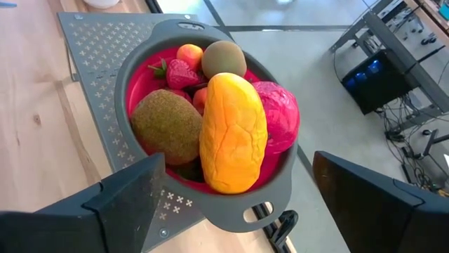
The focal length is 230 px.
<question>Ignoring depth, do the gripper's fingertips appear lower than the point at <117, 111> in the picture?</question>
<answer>yes</answer>
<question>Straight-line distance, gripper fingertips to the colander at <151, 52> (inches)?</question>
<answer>7.3 in</answer>
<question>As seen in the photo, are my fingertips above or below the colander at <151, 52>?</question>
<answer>below</answer>
